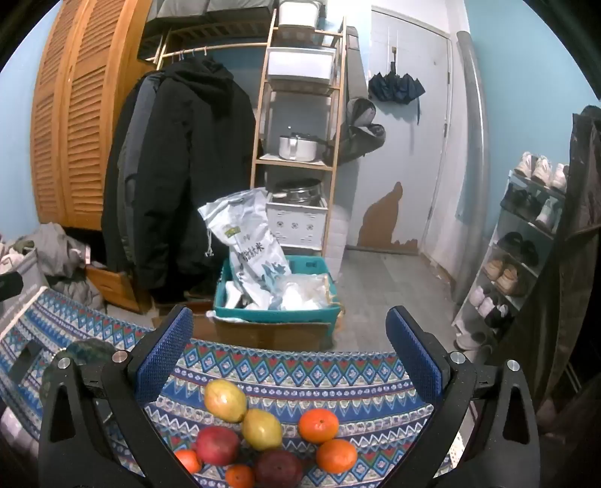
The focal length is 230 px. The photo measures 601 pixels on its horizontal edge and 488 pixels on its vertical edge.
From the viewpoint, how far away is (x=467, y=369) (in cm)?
5.4

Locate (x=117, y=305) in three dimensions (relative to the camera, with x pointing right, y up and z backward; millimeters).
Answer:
(-871, -317, -899)

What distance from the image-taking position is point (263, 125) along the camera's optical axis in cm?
98.4

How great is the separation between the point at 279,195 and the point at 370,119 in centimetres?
47.7

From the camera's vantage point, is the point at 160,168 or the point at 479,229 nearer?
the point at 160,168

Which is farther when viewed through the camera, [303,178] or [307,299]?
[303,178]

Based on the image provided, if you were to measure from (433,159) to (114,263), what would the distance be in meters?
2.037

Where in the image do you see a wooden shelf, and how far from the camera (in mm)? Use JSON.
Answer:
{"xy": [295, 164], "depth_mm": 792}

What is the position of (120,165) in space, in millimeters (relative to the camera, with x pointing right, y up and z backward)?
(-537, 243, -555)

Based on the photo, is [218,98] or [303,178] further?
[303,178]

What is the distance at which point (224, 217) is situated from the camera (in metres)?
0.614

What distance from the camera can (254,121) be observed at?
0.923 meters

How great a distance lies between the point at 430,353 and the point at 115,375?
0.364 ft

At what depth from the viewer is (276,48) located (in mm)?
577

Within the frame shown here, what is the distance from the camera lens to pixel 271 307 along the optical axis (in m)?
0.651

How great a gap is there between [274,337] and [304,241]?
1.227 feet

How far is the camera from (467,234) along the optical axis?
3.861 feet

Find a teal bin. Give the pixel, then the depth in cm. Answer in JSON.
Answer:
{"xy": [278, 300], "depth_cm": 65.5}

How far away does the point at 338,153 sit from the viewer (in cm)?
83.9
